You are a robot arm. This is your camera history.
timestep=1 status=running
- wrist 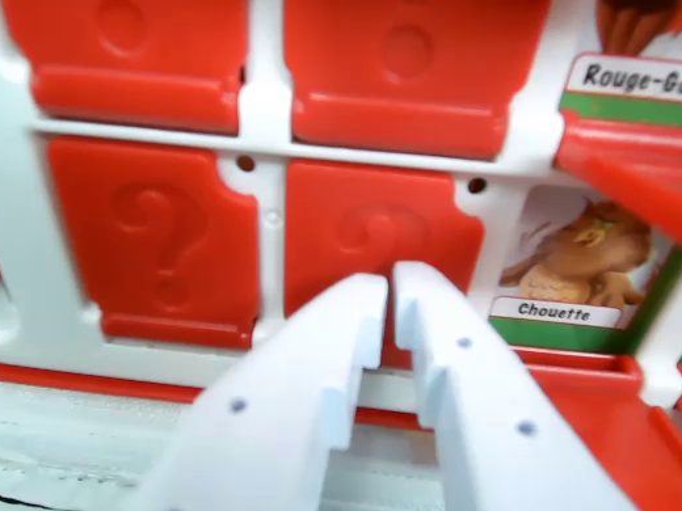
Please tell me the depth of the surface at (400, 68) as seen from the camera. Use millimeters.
51 mm
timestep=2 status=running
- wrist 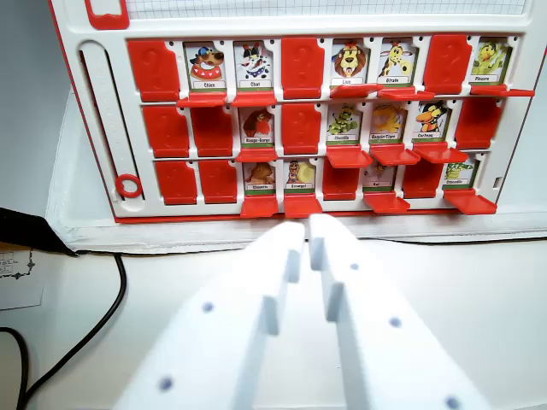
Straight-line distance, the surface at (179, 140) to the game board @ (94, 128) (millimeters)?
58 mm
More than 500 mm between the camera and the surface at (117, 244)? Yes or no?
no
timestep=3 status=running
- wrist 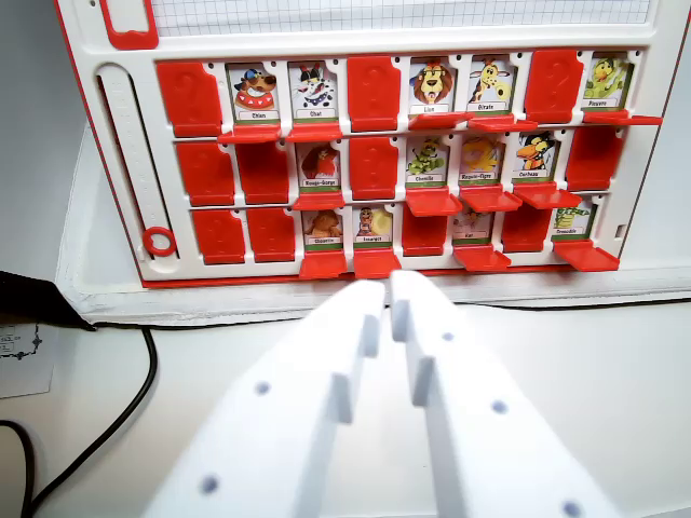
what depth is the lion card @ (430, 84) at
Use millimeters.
204 mm
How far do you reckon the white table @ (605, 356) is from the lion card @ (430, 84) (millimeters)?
213 mm
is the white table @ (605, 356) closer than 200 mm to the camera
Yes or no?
no
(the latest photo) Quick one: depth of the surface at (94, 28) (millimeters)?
181 mm
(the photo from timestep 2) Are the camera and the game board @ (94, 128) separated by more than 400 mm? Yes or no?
no
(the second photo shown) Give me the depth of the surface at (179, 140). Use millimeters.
217 mm
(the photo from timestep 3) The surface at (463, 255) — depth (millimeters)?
238 mm
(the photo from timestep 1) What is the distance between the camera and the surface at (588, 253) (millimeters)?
72 mm
